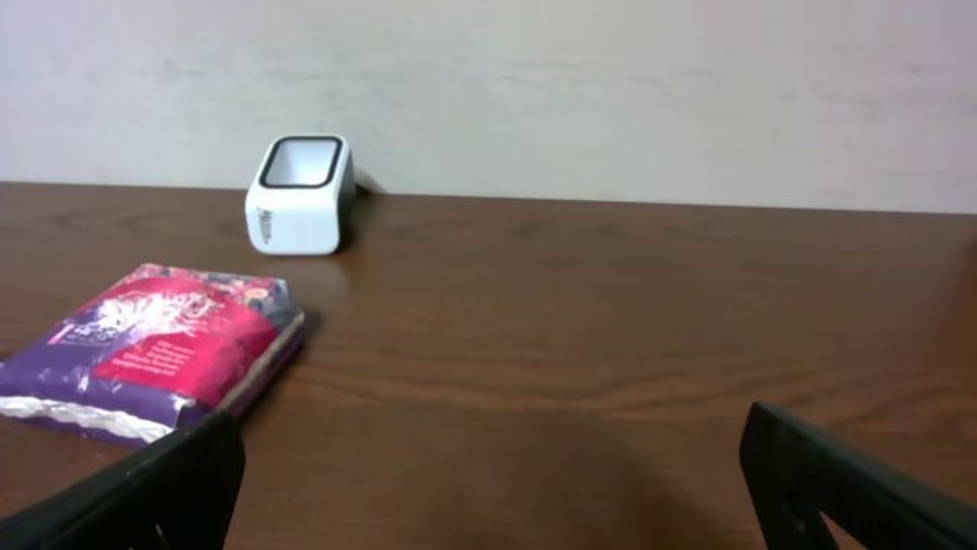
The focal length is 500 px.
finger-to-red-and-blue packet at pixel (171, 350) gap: 25 cm
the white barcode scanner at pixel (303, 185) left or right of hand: left
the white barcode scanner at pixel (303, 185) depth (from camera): 46 cm
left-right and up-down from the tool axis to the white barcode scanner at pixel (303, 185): left: 17 cm, down: 5 cm
